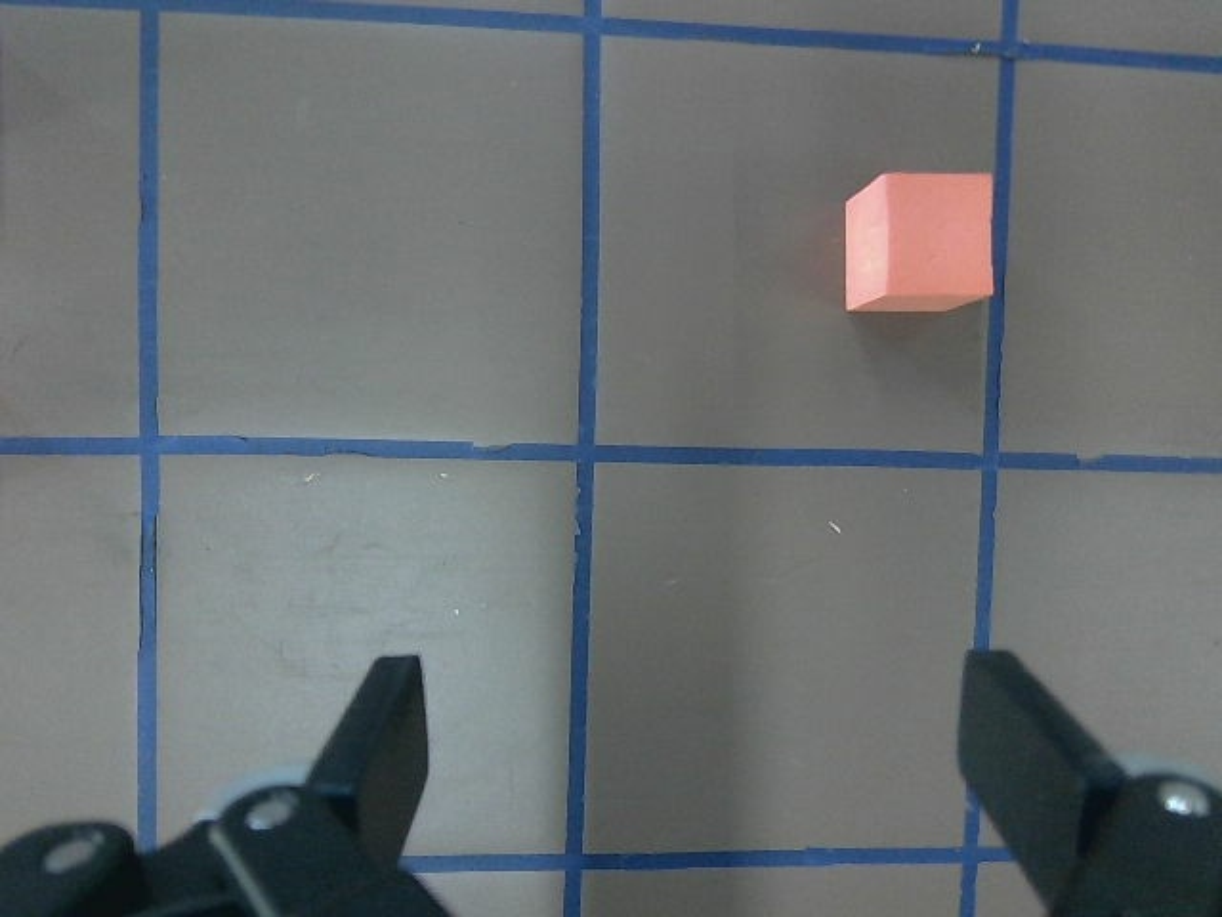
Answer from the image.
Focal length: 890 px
<question>Looking at the picture, what's the actual width of the orange block in millimeters?</question>
<answer>Roughly 77 millimeters.</answer>
<question>If I'm looking through this camera, how far away is the orange block in millimeters?</question>
<answer>Looks like 458 millimeters.</answer>
